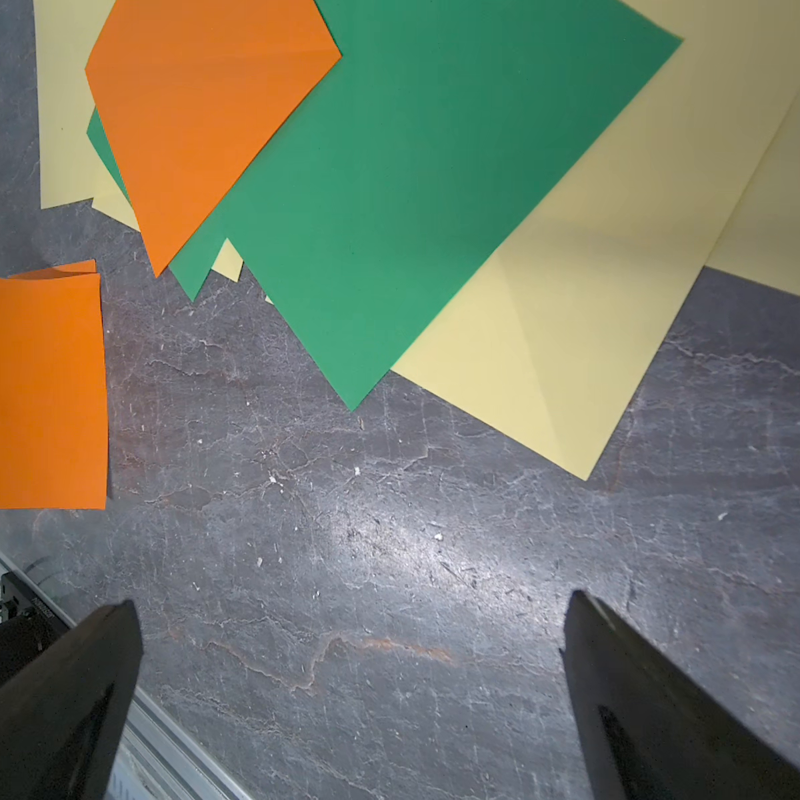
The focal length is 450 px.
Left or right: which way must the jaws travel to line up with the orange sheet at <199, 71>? Confirmed: left.
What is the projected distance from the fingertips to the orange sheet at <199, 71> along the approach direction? About 285 millimeters.
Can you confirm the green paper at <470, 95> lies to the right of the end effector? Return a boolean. true
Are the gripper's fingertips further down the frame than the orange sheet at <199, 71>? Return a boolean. True.
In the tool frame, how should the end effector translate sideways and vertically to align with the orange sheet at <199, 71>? Move 97 millimeters left and 130 millimeters up.
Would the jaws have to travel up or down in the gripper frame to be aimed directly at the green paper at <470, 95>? Move the gripper up.
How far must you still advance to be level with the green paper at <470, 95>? The green paper at <470, 95>: 167 millimeters.
